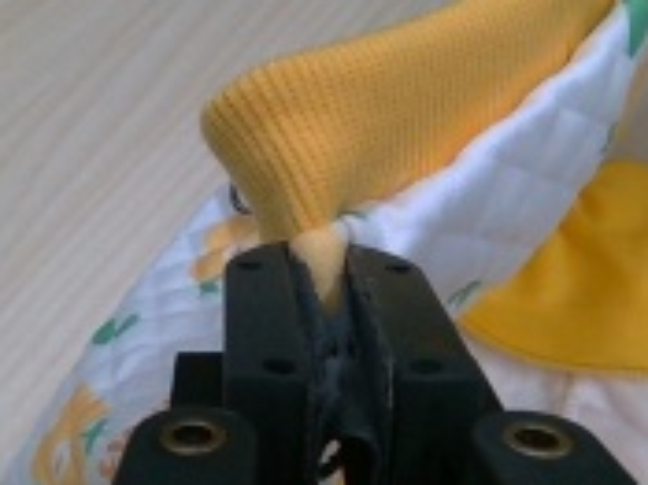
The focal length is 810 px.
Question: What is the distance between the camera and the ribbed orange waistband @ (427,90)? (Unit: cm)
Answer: 11.4

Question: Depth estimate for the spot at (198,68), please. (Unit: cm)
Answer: 31.0

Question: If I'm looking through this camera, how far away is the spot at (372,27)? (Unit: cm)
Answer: 32.7

